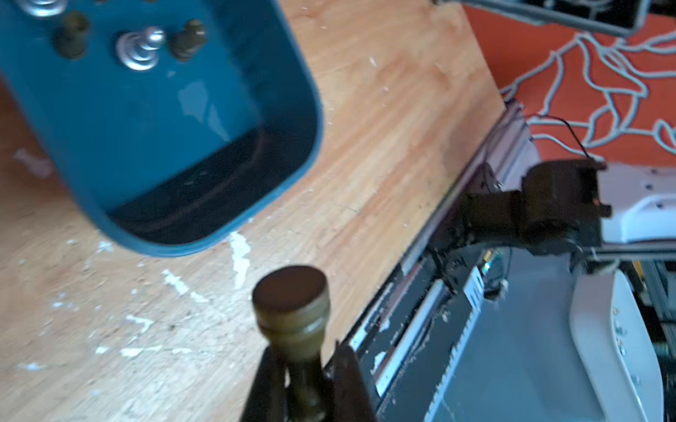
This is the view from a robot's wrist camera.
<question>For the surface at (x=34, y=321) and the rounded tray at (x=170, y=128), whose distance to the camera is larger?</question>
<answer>the rounded tray at (x=170, y=128)</answer>
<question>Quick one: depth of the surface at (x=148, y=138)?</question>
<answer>233 millimetres</answer>
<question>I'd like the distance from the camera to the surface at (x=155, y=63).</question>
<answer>240 millimetres</answer>
